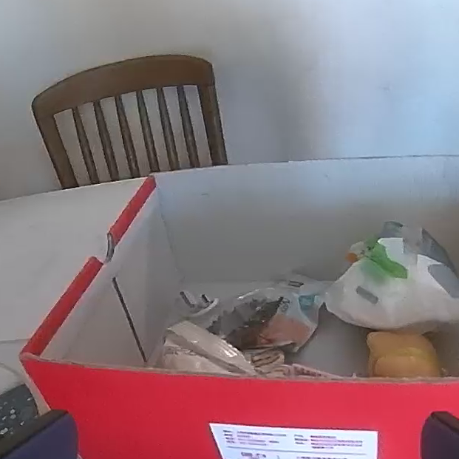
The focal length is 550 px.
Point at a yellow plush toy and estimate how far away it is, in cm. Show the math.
Position in the image: (397, 355)
Edge pixels: (369, 354), (437, 354)
Apparent size = 437 − 369 = 68 px
Real size ≈ 4.0 cm
Depth = focal length × real size / apparent size = 550 × 4.0 / 68 = 32.4 cm
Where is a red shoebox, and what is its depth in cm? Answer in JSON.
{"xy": [220, 231], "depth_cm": 44.1}
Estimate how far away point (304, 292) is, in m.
0.418
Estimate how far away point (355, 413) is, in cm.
23.3
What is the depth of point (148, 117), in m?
1.281
